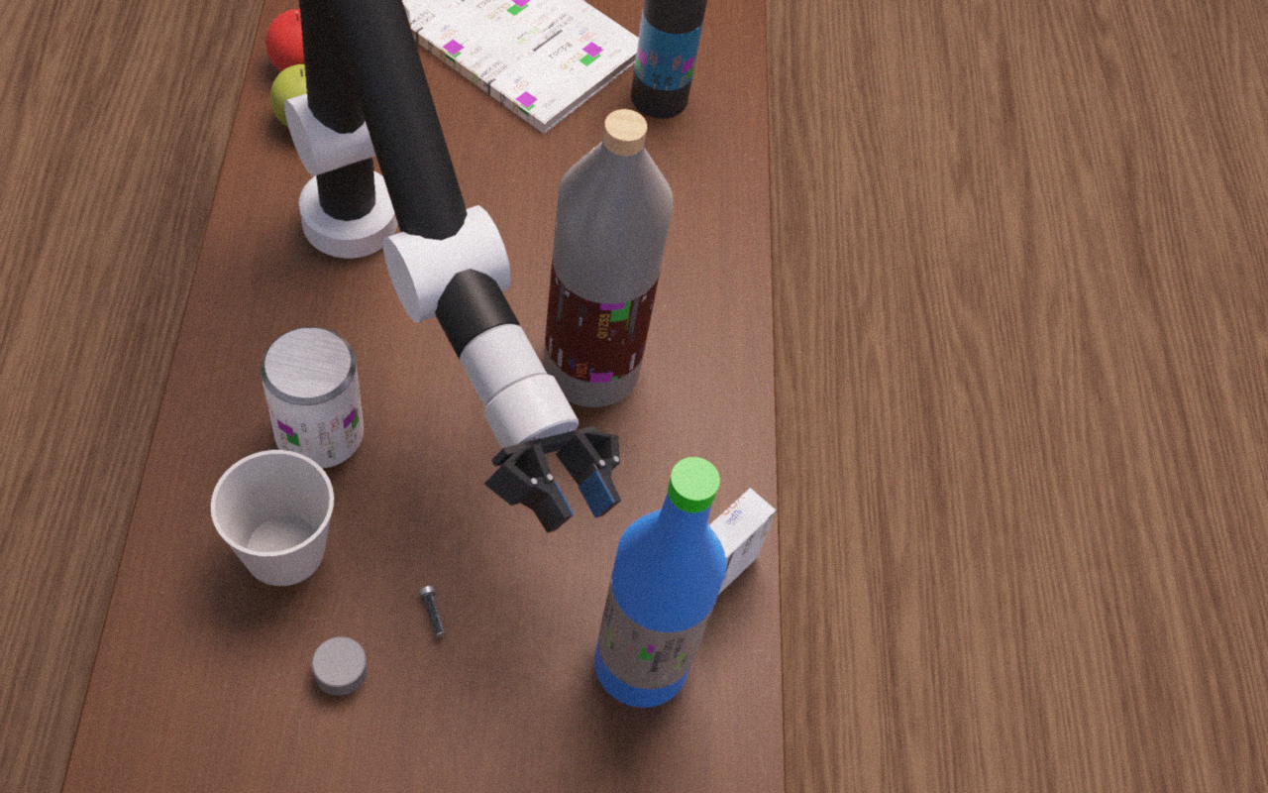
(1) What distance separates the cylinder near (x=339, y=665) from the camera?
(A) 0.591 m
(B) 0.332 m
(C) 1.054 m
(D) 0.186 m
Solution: C
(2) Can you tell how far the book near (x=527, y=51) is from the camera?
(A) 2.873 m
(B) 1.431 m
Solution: B
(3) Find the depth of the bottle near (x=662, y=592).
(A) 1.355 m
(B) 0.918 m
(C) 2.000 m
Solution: B
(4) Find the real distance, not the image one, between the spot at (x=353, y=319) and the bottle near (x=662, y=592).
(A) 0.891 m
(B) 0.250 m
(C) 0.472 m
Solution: C
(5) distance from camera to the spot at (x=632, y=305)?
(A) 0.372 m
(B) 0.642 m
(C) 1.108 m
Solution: C
